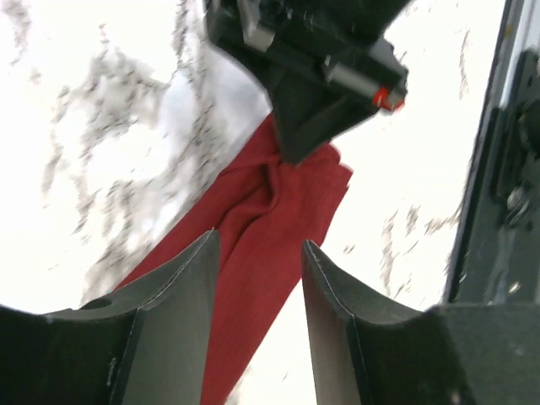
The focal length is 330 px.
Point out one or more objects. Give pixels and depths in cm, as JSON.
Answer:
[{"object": "narrow dark red case", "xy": [253, 211], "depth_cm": 22.4}]

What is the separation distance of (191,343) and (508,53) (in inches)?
18.60

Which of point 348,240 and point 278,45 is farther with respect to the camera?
point 348,240

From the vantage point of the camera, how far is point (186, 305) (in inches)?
3.80

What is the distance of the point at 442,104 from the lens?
1.108ft

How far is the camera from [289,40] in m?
0.127

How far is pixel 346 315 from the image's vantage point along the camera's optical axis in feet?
0.223

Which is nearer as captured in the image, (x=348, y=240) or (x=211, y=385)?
(x=211, y=385)

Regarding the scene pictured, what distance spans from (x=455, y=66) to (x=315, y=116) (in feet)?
0.831

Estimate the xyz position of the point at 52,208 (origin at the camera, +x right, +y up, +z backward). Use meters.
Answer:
(-0.132, -0.001, -0.197)

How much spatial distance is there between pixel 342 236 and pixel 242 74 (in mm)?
153

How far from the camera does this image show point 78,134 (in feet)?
0.670

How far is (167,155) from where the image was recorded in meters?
0.225

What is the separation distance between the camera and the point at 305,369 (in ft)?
0.851

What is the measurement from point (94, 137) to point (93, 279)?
8.9 cm

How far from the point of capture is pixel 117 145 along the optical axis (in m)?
0.213

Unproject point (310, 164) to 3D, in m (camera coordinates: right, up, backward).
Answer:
(0.028, 0.031, -0.249)
